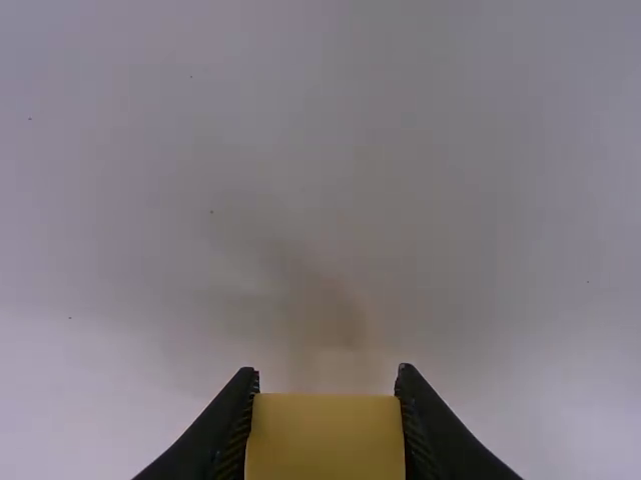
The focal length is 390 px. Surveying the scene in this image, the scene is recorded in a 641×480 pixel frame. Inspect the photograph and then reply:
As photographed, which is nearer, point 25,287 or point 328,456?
point 328,456

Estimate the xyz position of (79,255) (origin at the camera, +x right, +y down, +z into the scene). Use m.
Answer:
(-0.063, 0.003, 0.102)

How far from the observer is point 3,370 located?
0.440 ft

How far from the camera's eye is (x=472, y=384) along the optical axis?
0.11m

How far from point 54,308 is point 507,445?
14.9 centimetres

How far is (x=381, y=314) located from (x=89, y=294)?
3.19 inches

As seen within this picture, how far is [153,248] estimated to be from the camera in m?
0.10

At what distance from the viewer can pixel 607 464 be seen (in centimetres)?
12.9

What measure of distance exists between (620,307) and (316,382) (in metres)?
0.08

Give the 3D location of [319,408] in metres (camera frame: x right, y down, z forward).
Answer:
(0.000, 0.035, 0.083)

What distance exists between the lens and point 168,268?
101 millimetres

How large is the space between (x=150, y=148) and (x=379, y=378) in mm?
87

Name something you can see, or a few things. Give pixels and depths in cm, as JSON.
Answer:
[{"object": "yellow block", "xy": [326, 440], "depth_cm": 7.9}]

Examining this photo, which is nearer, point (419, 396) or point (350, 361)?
point (419, 396)

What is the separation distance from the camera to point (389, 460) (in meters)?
0.08

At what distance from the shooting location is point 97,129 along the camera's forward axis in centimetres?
8.2

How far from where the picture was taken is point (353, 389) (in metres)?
0.12

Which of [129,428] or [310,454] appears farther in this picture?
[129,428]
